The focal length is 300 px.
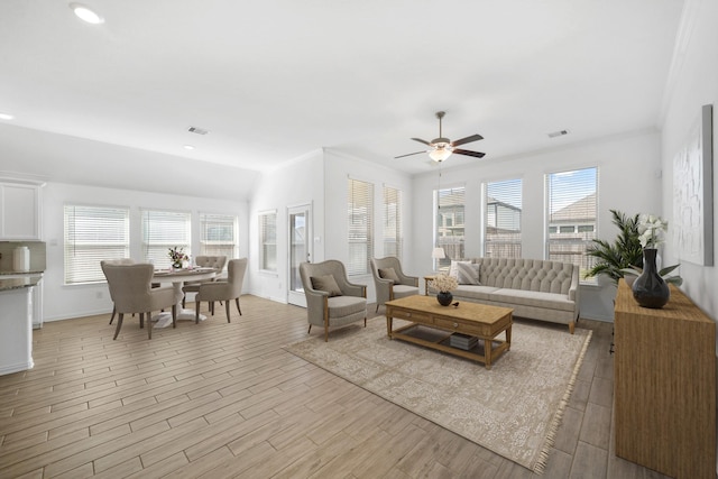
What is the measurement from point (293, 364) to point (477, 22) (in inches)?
141

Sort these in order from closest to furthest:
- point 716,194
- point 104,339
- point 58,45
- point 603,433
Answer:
point 716,194, point 603,433, point 58,45, point 104,339

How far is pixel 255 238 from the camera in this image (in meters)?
7.34

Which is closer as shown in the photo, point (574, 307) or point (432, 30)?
point (432, 30)

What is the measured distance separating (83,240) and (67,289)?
3.03 ft

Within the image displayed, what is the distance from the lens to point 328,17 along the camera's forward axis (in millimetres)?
2238

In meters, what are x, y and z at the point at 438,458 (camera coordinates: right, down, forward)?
(0.49, 1.36, 1.84)

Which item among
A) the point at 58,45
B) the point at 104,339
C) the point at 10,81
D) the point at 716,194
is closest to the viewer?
the point at 716,194

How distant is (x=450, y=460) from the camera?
182 centimetres

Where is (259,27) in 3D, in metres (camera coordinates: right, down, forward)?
(-0.79, -1.69, 2.35)

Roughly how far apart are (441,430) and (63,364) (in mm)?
4029

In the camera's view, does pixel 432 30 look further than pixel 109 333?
No

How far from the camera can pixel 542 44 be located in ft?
8.36

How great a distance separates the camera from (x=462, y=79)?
3.10 m

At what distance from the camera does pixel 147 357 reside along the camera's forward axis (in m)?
3.46

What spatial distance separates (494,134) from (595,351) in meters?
3.32

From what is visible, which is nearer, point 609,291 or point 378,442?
point 378,442

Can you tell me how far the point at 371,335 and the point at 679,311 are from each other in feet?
10.0

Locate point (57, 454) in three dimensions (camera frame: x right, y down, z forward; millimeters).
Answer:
(-1919, 1372, 1881)

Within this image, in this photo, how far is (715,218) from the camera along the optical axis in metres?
1.74

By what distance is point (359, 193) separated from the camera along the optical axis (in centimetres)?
620

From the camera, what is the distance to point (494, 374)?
9.64 feet

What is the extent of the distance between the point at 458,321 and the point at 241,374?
2.37m
